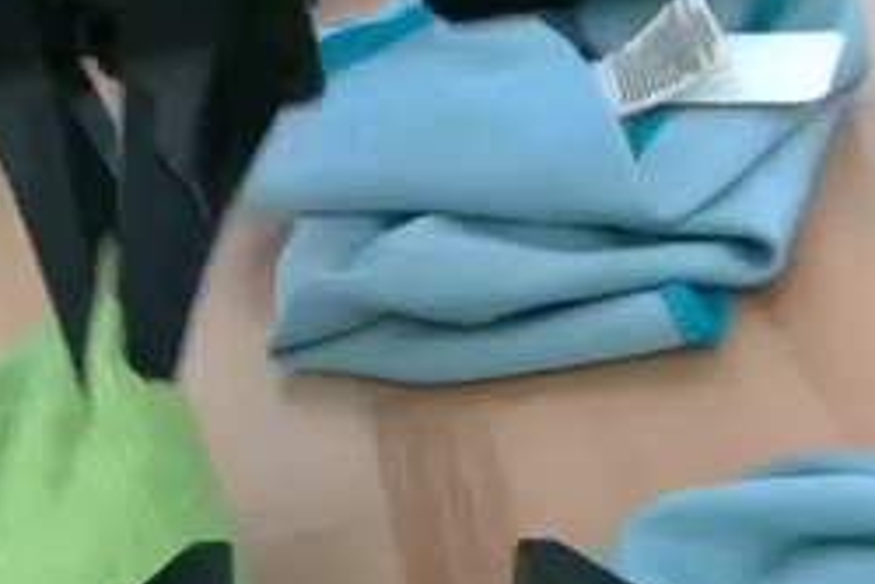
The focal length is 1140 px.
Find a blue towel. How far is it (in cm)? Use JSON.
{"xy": [526, 236], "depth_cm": 27.7}
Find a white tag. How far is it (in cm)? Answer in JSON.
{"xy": [782, 64], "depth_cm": 28.7}
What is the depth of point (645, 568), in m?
0.199
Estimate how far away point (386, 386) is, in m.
0.282
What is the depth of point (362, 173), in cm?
29.8
